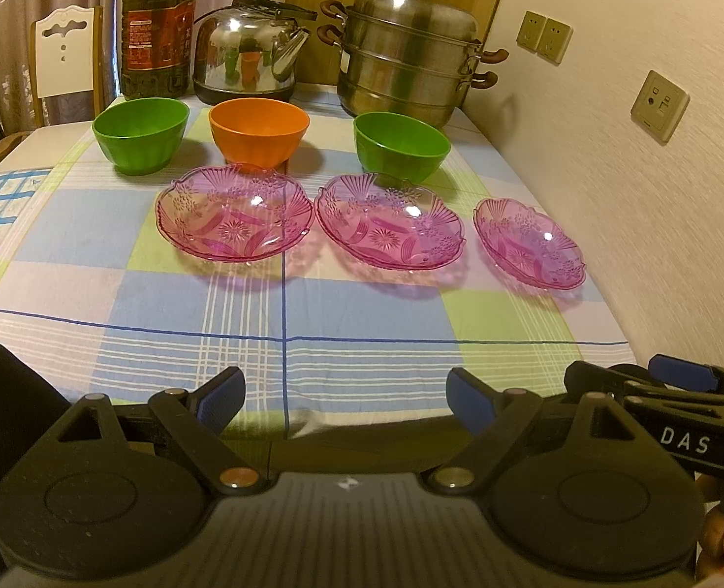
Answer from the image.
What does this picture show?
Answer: A robot gripper faces a table with a checked cloth, holding green and orange bowls, pink see-through dishes, a kettle and a large metal pot.
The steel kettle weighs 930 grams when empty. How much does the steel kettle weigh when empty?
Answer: 930 grams
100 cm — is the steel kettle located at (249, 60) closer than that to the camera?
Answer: Yes.
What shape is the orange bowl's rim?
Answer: The orange bowl's rim is round.
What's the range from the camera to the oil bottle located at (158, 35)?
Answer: 48.2 cm.
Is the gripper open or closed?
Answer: The gripper is open.
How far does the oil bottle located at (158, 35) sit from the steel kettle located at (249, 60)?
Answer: 19.6 cm.
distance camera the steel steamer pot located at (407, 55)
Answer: 55.7 cm.
